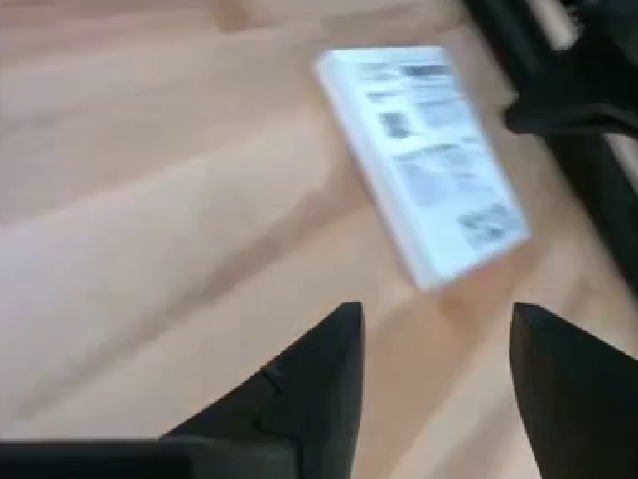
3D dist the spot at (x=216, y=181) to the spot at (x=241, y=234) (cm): 2.1
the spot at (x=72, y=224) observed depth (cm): 16.7
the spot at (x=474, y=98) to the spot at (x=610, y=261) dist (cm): 16.2
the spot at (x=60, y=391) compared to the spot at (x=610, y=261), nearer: spot at (x=60, y=391)
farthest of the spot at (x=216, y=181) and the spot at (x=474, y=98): spot at (x=474, y=98)
